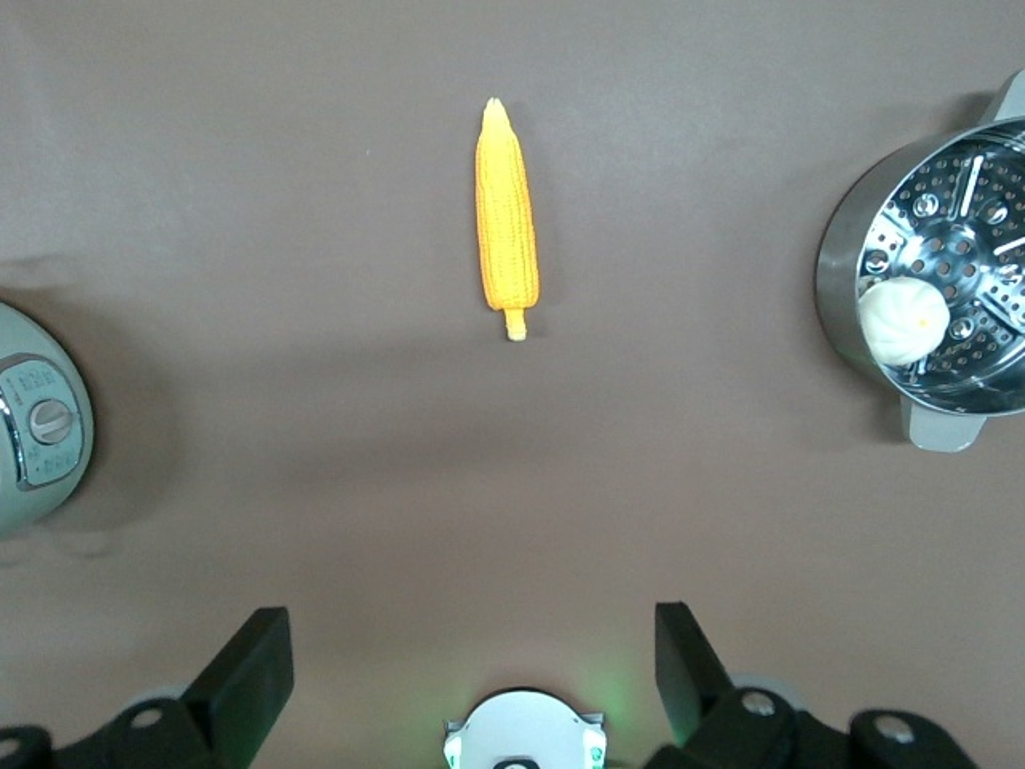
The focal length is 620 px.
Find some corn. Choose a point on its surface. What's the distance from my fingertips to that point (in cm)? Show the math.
Where the fingertips would meet: at (475, 612), depth ≈ 16.4 cm
Corn: at (508, 204), depth ≈ 53.5 cm
Ahead = object depth − fingertip depth = 53.5 − 16.4 = 37.1 cm
Right of the fingertips ≈ 0.4 cm
Down from the fingertips ≈ -21.7 cm
Straight-line distance = √(ahead² + right² + down²) = √(37.1² + 0.4² + (-21.7)²) = 43.0 cm
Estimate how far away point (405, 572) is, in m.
0.668
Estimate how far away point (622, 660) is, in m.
0.684
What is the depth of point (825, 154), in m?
0.545
